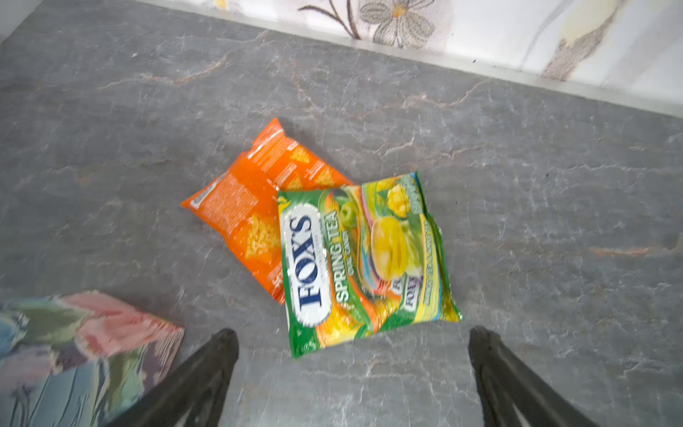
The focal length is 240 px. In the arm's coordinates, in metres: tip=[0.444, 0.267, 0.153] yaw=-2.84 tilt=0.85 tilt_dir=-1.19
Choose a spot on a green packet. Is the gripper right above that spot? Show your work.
Green packet: pixel (366, 274)
Where the gripper would land: (359, 324)
Error right in the picture ≈ 0.007 m
Error up in the picture ≈ 0.037 m
Picture right, in the arm's axes = (cos(yaw), sin(yaw)) = (cos(-2.84), sin(-2.84)) = (-0.955, -0.297)
Picture up, in the arm's axes = (-sin(yaw), cos(yaw)) = (0.297, -0.955)
Move = error right × picture right + error up × picture up = 0.007 × (-0.955, -0.297) + 0.037 × (0.297, -0.955) = (0.004, -0.037) m
Target = tip + move = (0.444, 0.267) + (0.004, -0.037) = (0.448, 0.230) m
Length of the move = √(0.004² + (-0.037)²) = 0.037 m
Lined up (within 0.02 m)? 0.037 ≥ 0.02, so no
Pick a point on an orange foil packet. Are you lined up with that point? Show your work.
Orange foil packet: pixel (236, 203)
Where the gripper would land: (359, 324)
Error right in the picture ≈ -0.118 m
Error up in the picture ≈ 0.102 m
Picture right, in the arm's axes = (cos(yaw), sin(yaw)) = (cos(-2.84), sin(-2.84)) = (-0.955, -0.297)
Picture up, in the arm's axes = (-sin(yaw), cos(yaw)) = (0.297, -0.955)
Move = error right × picture right + error up × picture up = -0.118 × (-0.955, -0.297) + 0.102 × (0.297, -0.955) = (0.143, -0.062) m
Target = tip + move = (0.444, 0.267) + (0.143, -0.062) = (0.587, 0.205) m
Length of the move = √(0.143² + (-0.062)²) = 0.156 m
Lined up (within 0.02 m)? 0.156 ≥ 0.02, so no
